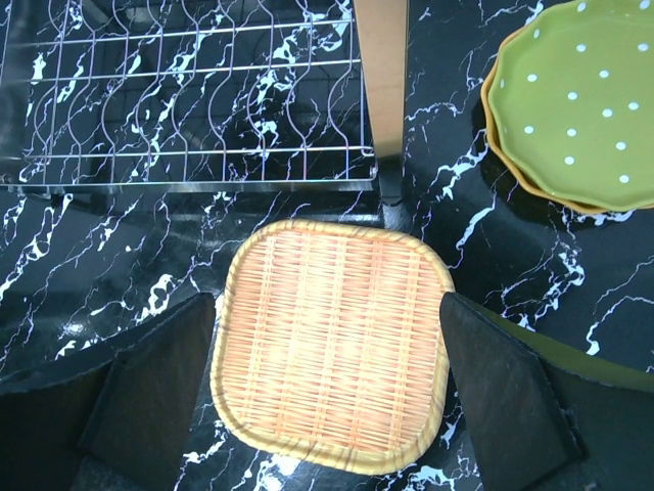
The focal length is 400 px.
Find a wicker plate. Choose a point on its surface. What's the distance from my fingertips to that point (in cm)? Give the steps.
Where the fingertips would meet: pixel (326, 302), depth ≈ 14.9 cm
Wicker plate: pixel (330, 365), depth ≈ 35.0 cm
Ahead = object depth - fingertip depth = 35.0 - 14.9 = 20.1 cm
Right of the fingertips ≈ 0.1 cm
Down from the fingertips ≈ 8.2 cm
Straight-line distance = √(ahead² + right² + down²) = √(20.1² + 0.1² + 8.2²) = 21.7 cm
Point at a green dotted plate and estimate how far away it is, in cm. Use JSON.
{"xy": [570, 96], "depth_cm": 34.4}
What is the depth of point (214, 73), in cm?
43.3
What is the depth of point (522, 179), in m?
0.343
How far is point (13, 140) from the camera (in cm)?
42.1
